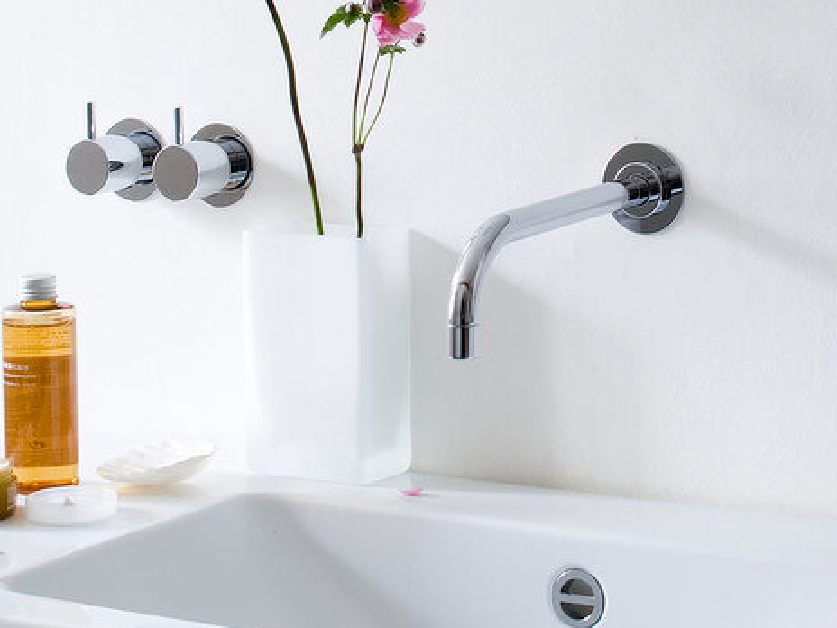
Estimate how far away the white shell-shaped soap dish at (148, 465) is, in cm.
140.3
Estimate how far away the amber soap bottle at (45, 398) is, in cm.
138.7
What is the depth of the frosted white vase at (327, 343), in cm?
142.1
